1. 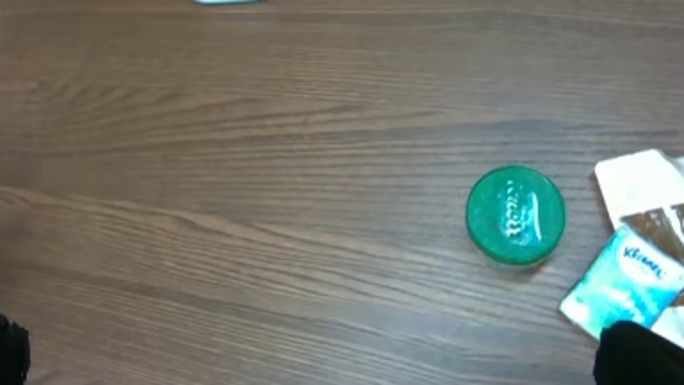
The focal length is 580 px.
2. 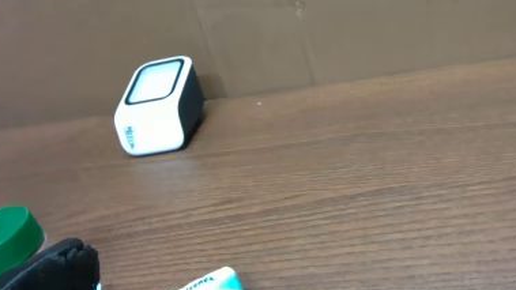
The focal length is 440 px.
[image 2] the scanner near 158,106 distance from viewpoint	0.55 m
